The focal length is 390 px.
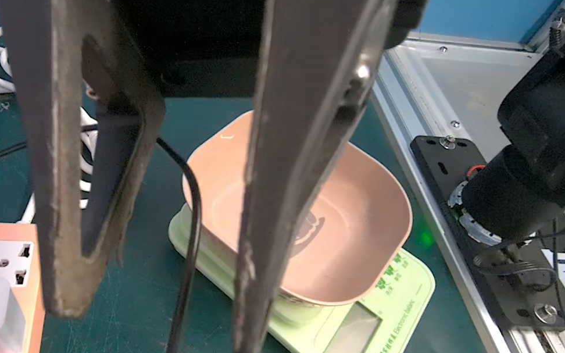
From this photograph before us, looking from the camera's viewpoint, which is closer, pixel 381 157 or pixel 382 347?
pixel 382 347

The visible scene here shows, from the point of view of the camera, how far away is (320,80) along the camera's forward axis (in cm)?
7.1

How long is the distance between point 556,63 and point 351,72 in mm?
334

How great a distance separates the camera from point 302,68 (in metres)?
0.071

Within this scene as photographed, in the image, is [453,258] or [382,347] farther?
[453,258]

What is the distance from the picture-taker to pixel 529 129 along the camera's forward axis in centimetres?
35.7

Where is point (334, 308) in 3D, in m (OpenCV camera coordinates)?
(0.033, 0.089, 0.294)

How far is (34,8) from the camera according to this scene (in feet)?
0.237

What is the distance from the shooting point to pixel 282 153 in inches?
2.85

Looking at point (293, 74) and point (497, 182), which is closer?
point (293, 74)

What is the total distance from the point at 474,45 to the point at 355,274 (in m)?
0.489

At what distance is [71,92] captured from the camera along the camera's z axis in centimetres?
7.6

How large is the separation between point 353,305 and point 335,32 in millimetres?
260

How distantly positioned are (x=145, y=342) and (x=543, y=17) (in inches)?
27.13

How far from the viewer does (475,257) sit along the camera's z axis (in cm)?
37.2

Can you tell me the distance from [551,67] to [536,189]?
8.3 centimetres

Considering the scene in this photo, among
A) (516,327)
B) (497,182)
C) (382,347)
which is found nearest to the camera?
(382,347)

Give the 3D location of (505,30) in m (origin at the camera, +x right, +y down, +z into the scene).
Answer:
(0.296, -0.190, 0.686)

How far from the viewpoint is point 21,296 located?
0.209 m

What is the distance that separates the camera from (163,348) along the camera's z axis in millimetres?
249

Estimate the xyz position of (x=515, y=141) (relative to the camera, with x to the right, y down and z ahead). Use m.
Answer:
(0.168, -0.023, 0.366)

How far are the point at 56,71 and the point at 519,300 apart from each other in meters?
0.392

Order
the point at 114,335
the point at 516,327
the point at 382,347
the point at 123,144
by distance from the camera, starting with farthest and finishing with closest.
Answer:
the point at 516,327 > the point at 382,347 > the point at 114,335 > the point at 123,144
